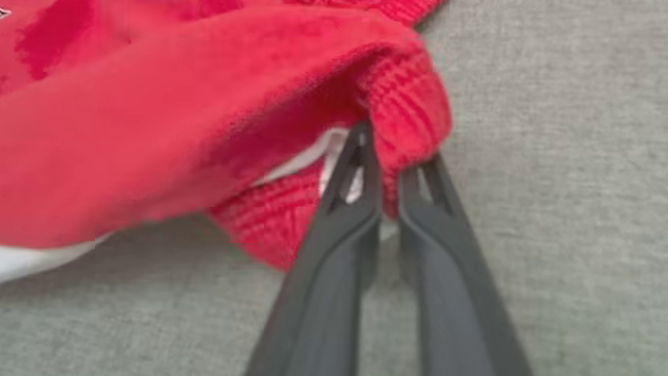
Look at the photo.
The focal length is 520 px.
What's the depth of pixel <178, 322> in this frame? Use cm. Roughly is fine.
Around 14 centimeters.
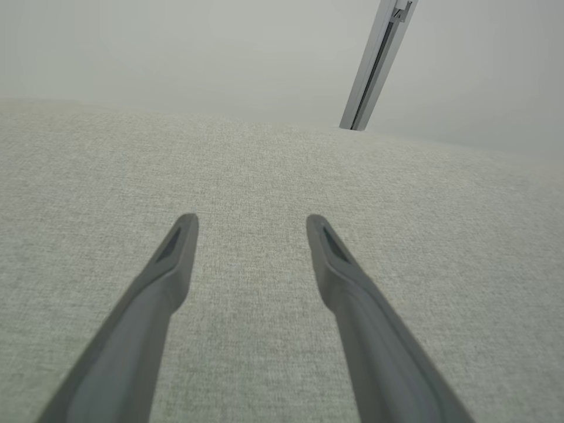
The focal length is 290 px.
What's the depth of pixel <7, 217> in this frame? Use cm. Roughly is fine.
Around 16 centimeters.
